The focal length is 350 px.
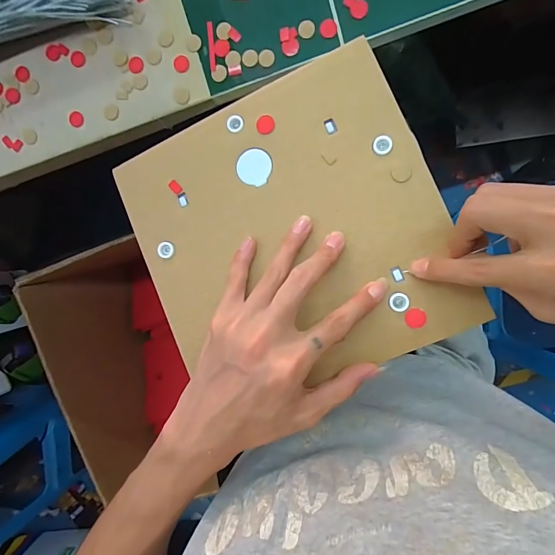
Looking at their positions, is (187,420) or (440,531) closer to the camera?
(440,531)

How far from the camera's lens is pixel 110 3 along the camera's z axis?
0.283 meters

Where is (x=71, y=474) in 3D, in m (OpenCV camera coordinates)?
(-0.710, 0.680, 1.191)

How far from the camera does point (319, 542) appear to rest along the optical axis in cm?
18.2

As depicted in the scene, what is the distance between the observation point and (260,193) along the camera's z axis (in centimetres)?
25.8

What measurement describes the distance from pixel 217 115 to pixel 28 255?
3.794 feet

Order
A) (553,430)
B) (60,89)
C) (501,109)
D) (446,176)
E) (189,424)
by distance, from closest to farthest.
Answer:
(189,424), (553,430), (60,89), (501,109), (446,176)

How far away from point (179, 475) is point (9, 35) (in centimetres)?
38.1

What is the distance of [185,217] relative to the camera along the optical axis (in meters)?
0.267

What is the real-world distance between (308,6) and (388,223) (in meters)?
0.198

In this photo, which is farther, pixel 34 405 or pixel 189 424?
pixel 34 405

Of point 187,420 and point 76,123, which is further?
point 76,123

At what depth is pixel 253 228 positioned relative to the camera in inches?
10.12

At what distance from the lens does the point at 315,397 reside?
0.223 m

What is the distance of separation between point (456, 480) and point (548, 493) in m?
0.043

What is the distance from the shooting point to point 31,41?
0.304 meters

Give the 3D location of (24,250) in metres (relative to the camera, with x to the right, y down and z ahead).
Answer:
(-0.824, -0.088, 1.122)

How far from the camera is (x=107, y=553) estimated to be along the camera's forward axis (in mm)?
262

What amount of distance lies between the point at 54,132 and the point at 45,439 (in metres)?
1.118

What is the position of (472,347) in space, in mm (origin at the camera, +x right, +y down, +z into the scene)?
(229, 83, 407)

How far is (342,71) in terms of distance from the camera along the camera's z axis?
0.249m

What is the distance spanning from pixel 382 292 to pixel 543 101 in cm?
82.9

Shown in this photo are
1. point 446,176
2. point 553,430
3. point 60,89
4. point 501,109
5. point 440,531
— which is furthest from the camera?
point 446,176
